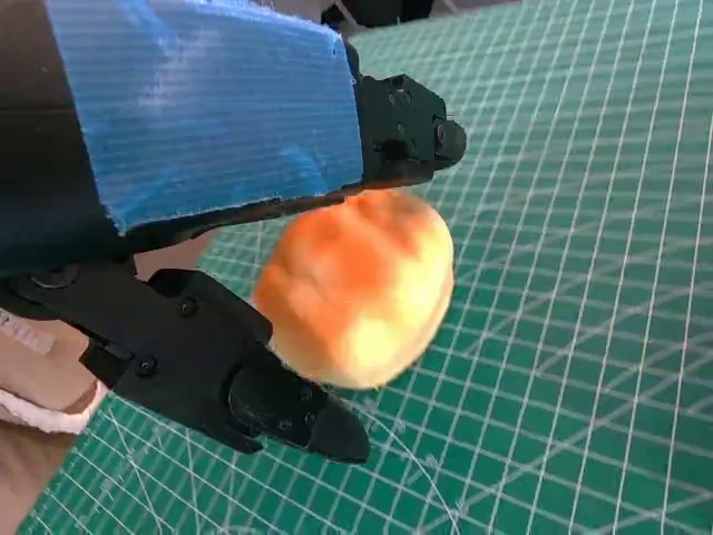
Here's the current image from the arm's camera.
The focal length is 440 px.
For this image, is the round golden bread roll seen at (363, 284) less than 300 millimeters away from the camera? True or false? Answer: True
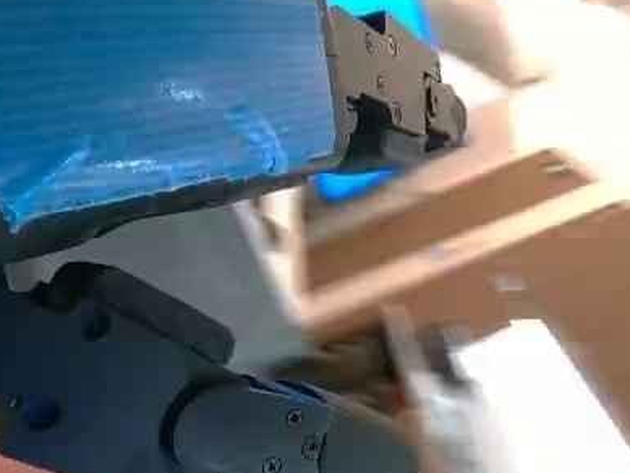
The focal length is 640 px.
For this image, is the point at (242, 256) less than 500 millimeters away from the camera? True or false? Answer: False
